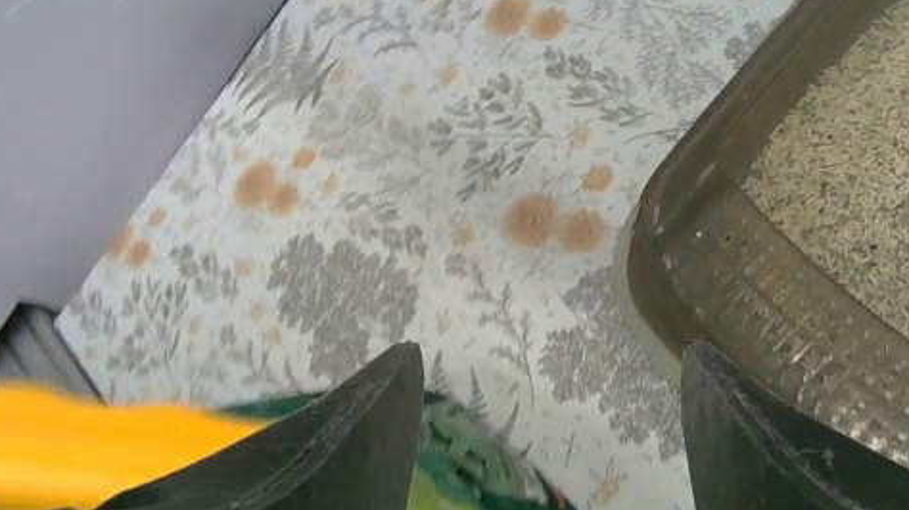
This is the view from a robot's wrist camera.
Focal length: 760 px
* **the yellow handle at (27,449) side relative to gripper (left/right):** Left.
